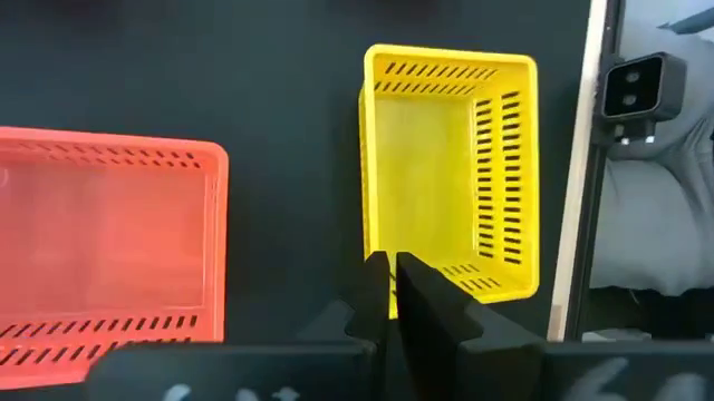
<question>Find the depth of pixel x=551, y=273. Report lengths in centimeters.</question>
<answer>31cm</answer>
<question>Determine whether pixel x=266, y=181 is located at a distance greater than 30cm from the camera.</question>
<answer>No</answer>
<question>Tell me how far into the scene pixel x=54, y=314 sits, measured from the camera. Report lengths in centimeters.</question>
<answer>21cm</answer>
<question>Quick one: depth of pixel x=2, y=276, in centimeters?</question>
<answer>20cm</answer>
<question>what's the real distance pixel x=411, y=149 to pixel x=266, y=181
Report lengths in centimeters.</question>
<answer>11cm</answer>
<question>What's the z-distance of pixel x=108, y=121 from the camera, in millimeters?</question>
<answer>213mm</answer>
